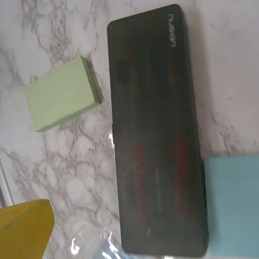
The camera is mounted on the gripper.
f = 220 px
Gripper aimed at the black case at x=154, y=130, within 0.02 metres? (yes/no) Yes.
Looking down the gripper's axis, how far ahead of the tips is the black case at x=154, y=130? 0.088 metres.
